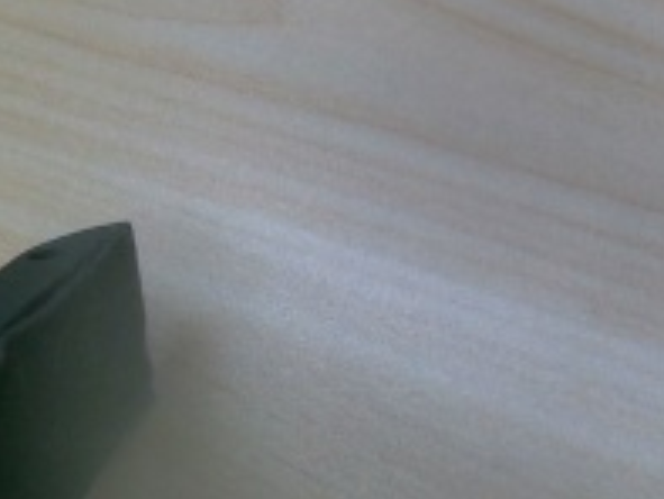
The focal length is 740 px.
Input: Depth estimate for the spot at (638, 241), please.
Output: It's 10.8 centimeters away.
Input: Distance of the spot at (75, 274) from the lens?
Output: 7.5 centimeters from the camera.
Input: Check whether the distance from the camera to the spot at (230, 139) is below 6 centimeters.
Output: No
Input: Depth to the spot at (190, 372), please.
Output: 11.3 centimeters from the camera.
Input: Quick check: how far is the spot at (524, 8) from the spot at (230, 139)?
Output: Looks like 5.6 centimeters.
